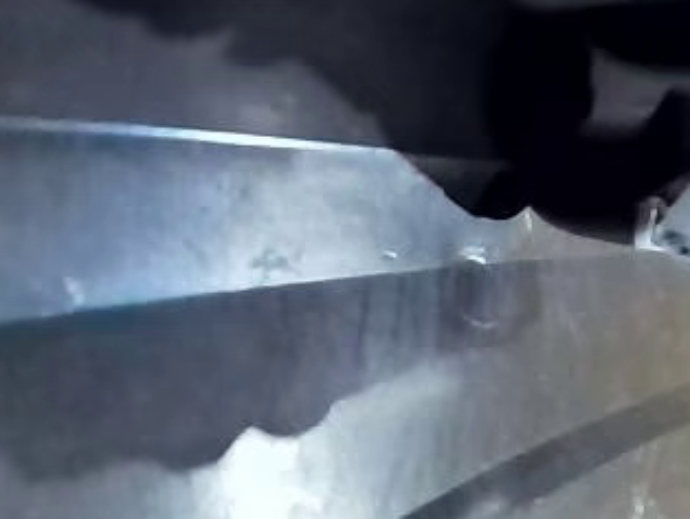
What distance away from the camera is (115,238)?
0.253ft

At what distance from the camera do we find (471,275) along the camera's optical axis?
99 mm

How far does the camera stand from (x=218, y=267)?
80 millimetres

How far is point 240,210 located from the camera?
8.5 centimetres

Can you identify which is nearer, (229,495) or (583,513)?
(229,495)

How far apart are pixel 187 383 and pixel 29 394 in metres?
0.015

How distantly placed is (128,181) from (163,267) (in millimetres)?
11

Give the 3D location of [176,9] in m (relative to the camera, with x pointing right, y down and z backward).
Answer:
(-0.018, -0.027, -0.079)

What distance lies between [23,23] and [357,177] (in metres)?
0.042

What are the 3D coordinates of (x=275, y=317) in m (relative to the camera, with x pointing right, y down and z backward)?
(-0.008, 0.007, -0.082)

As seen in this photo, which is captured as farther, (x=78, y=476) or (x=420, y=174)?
(x=420, y=174)

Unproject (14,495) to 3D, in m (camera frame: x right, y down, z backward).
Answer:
(-0.031, 0.022, -0.064)

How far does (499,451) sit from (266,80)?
59 mm

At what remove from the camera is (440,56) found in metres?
0.086

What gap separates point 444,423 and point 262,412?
0.026 meters

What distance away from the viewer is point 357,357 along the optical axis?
0.085 m

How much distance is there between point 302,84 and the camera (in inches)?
3.45

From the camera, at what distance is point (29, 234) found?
0.242ft

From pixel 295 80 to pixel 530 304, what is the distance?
0.050 m

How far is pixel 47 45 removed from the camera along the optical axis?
0.076 metres

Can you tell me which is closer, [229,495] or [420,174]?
[229,495]
